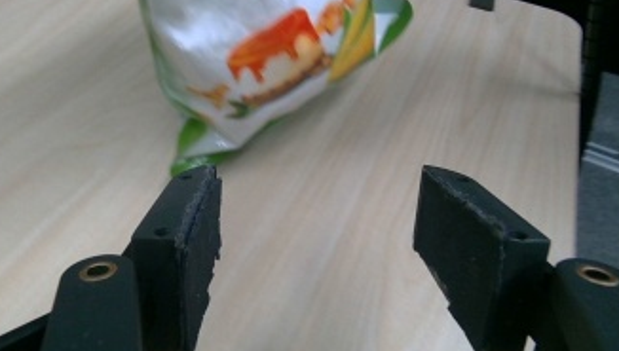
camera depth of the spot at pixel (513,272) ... 7.3 centimeters
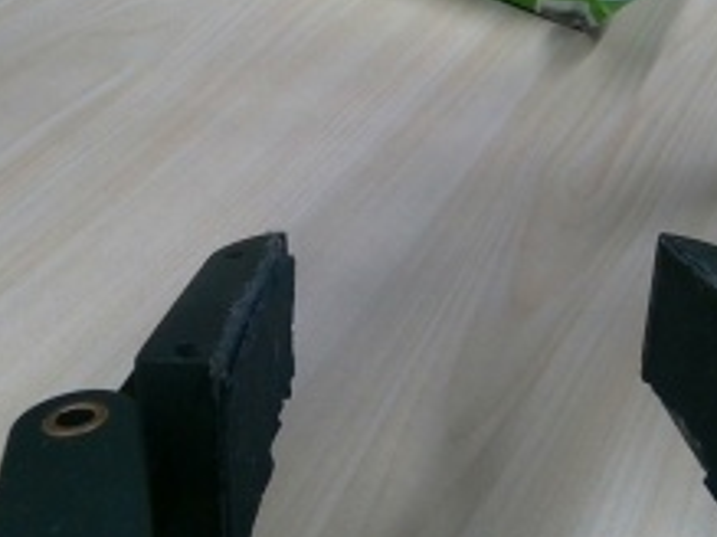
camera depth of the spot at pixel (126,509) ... 5.9 centimeters
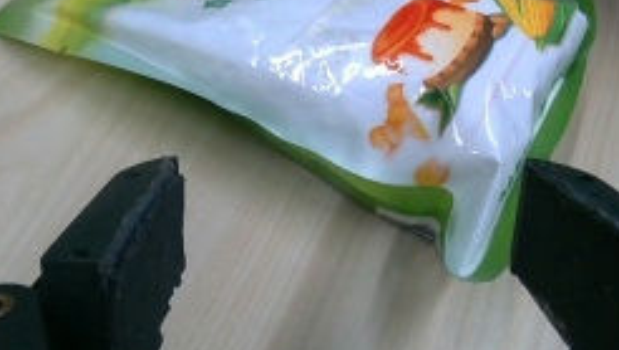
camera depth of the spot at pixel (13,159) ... 18.2 centimeters
